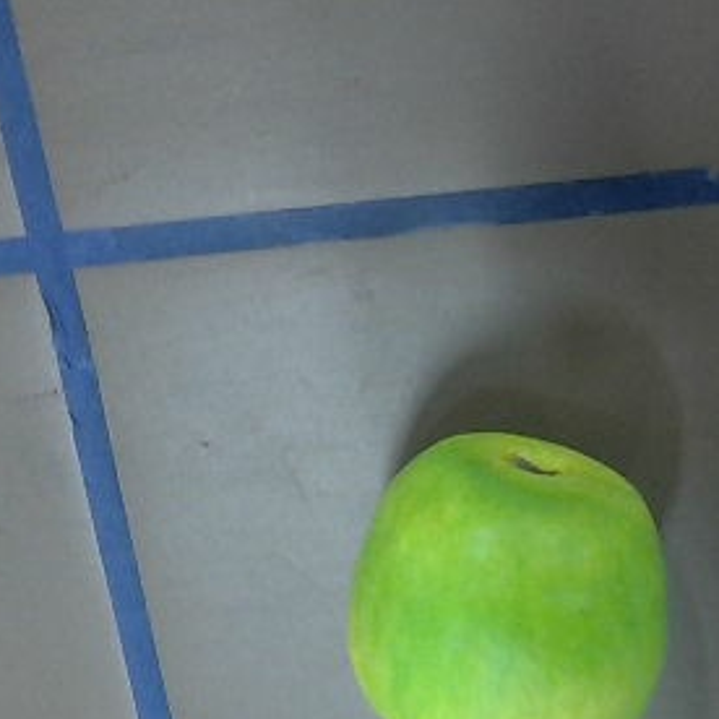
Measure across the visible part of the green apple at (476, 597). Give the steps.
True span ~ 7.5 cm
Opposite edges: (356, 580), (666, 624)
Apparent span = sqrt((666 - 356)**2 + (624 - 580)**2) = 313 px
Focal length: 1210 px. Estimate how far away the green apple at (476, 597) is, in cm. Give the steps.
Distance = focal length * true span / apparent span = 1210 * 7.5 / 313 = 29.0 cm
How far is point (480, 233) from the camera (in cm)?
31.9
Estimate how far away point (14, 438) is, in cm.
34.0
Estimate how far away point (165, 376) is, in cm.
33.3
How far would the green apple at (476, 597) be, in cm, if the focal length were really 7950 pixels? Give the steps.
Distance = focal length * true span / apparent span = 7950 * 7.5 / 313 = 190.5 cm
